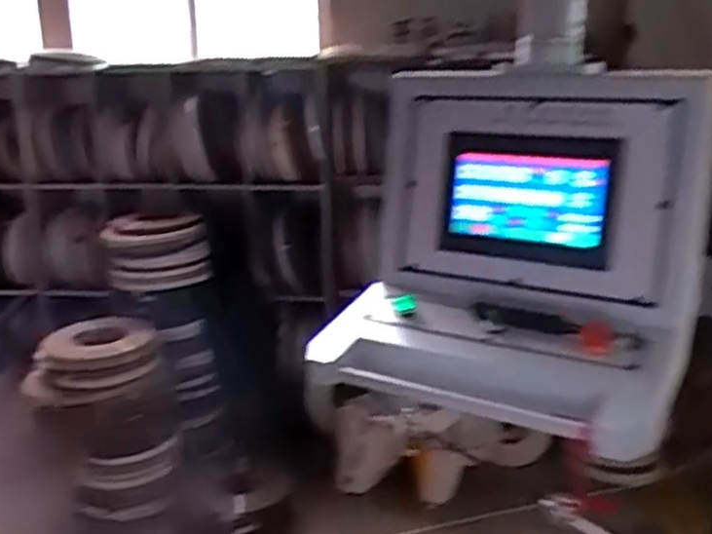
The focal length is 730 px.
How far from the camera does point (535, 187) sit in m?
1.133

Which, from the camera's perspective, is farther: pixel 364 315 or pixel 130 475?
pixel 130 475

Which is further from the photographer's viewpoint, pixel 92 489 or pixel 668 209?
pixel 92 489

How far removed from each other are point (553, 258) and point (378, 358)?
315mm

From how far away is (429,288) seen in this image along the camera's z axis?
4.078ft

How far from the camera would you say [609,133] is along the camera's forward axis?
42.08 inches

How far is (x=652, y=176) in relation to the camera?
1.040 m

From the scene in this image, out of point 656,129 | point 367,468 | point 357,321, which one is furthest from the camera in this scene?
point 367,468

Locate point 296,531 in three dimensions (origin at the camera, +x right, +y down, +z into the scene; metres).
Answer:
(-0.207, 0.924, 2.533)

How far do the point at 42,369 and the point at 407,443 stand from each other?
4.635 ft

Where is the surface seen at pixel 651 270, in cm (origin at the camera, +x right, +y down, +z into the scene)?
(42.8, 0.5, 105.2)

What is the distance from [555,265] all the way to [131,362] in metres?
1.969

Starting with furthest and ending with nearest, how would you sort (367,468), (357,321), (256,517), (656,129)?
(367,468) > (256,517) > (357,321) > (656,129)

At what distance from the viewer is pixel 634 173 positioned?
1061 mm

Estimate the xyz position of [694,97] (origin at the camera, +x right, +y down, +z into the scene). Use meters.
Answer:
(0.474, -0.236, 1.014)

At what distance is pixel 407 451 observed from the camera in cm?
282.6

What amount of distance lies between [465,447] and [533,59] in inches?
78.11

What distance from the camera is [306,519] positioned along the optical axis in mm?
2540

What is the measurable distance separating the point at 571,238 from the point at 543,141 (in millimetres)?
159

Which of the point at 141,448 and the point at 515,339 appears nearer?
the point at 515,339

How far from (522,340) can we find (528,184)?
249mm

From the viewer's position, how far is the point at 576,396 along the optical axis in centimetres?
101.1

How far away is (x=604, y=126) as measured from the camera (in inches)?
41.88
